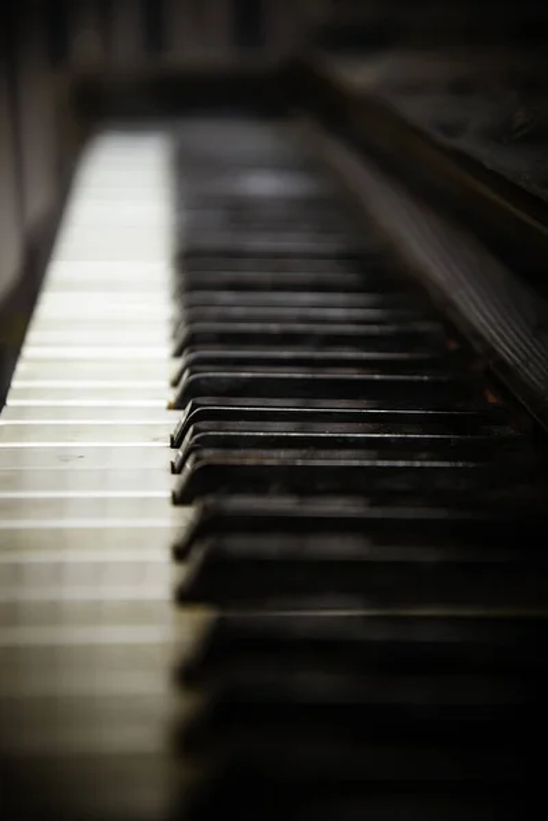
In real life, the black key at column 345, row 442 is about 9.3 cm long.
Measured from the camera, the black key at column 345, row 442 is 43.6 cm away.
